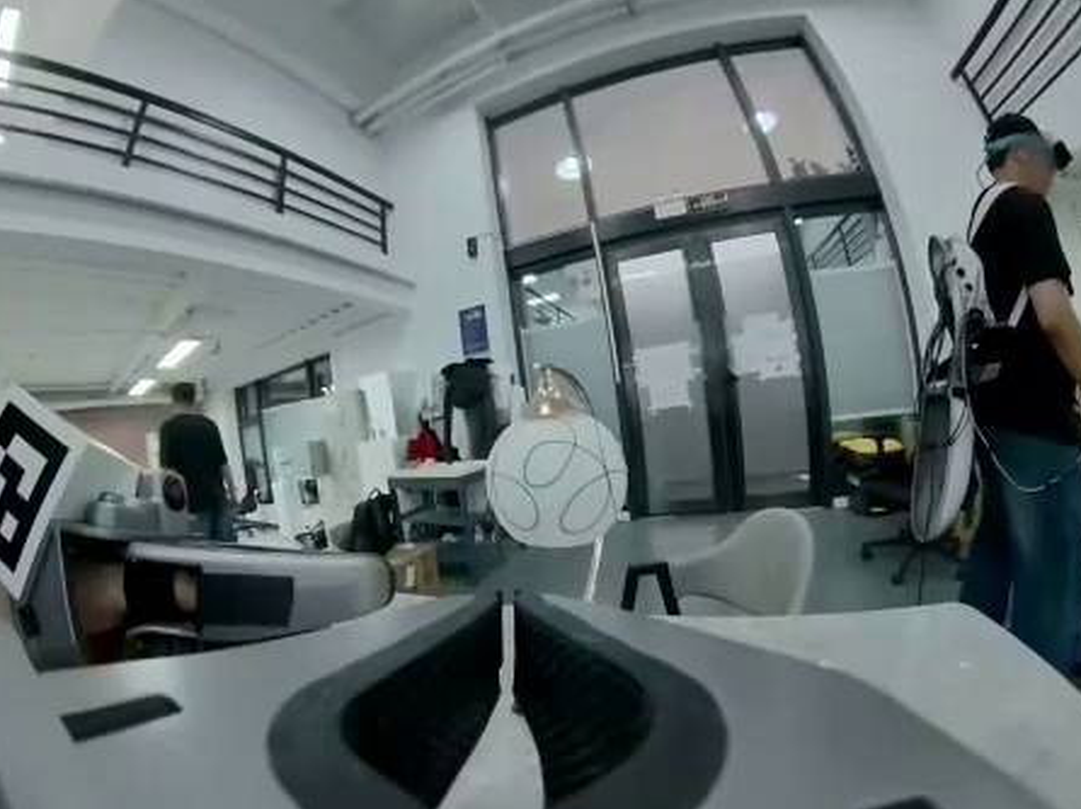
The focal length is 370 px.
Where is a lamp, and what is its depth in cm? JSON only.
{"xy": [553, 468], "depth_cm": 28.3}
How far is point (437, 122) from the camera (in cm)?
328.5
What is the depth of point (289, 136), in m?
2.512
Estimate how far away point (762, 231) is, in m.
2.483
